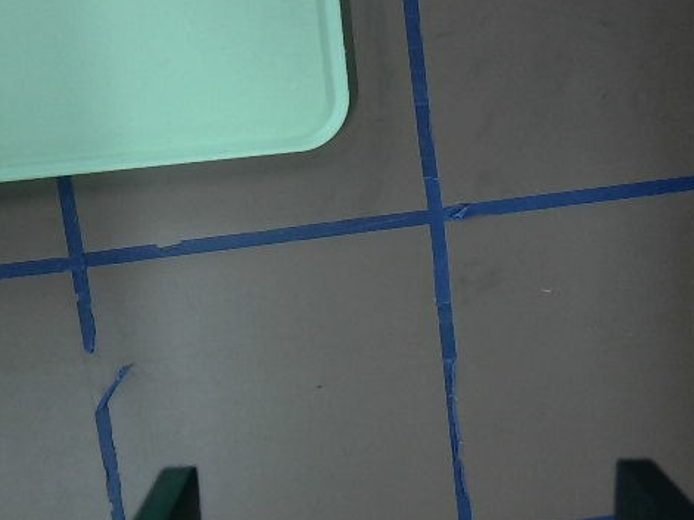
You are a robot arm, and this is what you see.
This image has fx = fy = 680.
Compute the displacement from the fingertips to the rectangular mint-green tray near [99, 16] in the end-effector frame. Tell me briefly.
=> That's 7.0 inches left, 6.6 inches up and 11.6 inches forward.
